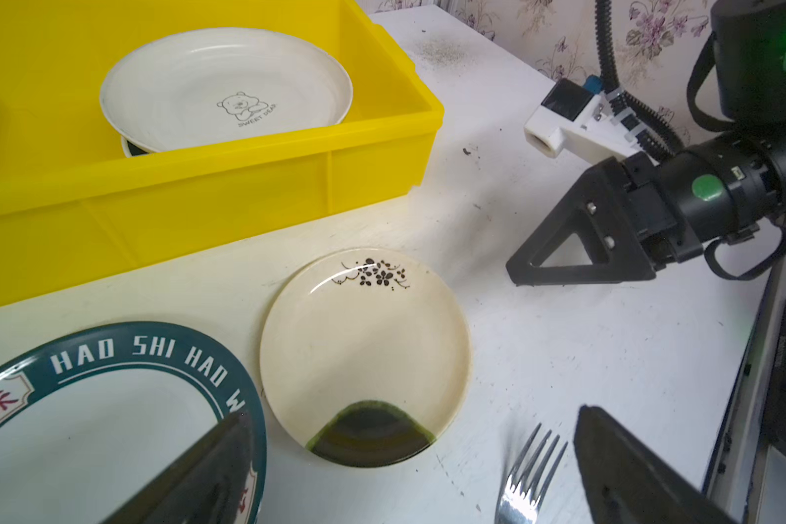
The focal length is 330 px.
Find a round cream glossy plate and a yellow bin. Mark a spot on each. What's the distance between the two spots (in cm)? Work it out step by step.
Round cream glossy plate: at (365, 337), depth ≈ 26.0 cm
Yellow bin: at (65, 213), depth ≈ 19.8 cm
Gap in the image plane ≈ 18.9 cm
Depth gap = 26.0 - 19.8 = 6.2 cm
Distance = √(gap in the image plane² + depth gap²) = √(18.9² + 6.2²) = 19.9 cm
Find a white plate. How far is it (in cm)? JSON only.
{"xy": [213, 85], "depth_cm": 32.7}
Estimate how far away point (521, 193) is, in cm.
40.0
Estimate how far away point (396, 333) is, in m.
0.267
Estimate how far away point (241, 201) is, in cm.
25.6
